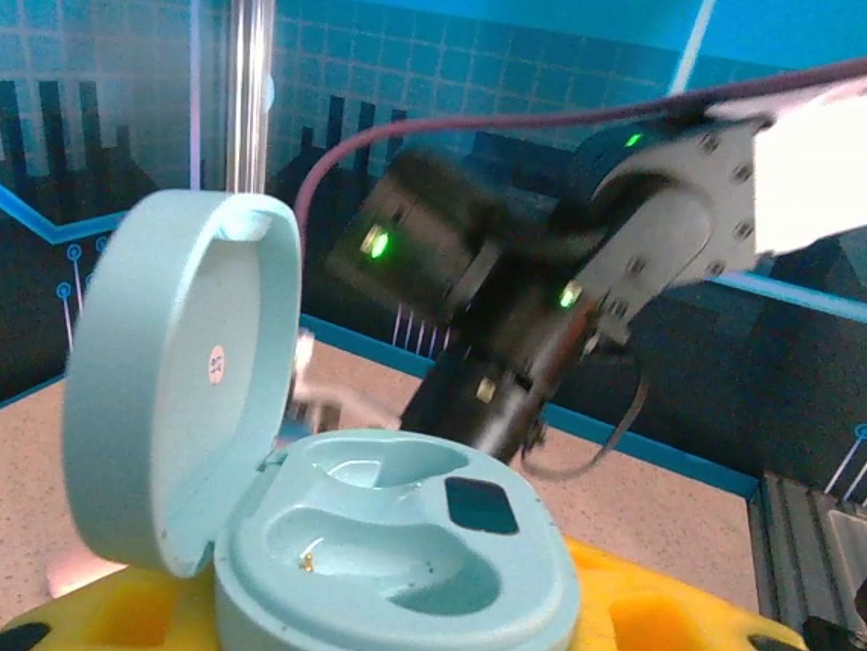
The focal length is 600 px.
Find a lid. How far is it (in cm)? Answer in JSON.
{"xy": [165, 369], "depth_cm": 4.9}
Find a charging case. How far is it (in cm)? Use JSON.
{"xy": [395, 575], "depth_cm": 6.1}
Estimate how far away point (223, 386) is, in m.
0.083
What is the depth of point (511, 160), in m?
0.665
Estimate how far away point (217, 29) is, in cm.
70.2
